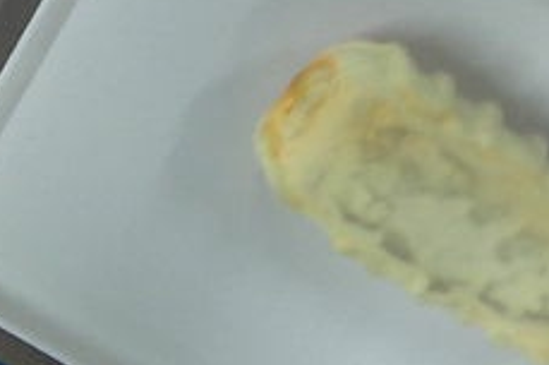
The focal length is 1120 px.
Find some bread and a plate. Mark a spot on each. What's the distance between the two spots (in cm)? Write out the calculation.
Bread: pixel (449, 202), depth ~ 35.9 cm
Plate: pixel (104, 214), depth ~ 41.7 cm
Gap across the image ~ 11.6 cm
Depth gap = 41.7 - 35.9 = 5.8 cm
Distance = sqrt(gap across the image**2 + depth gap**2) = sqrt(11.6**2 + 5.8**2) = 13.0 cm
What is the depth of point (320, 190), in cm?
36.7
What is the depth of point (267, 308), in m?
0.421
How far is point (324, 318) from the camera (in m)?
0.420
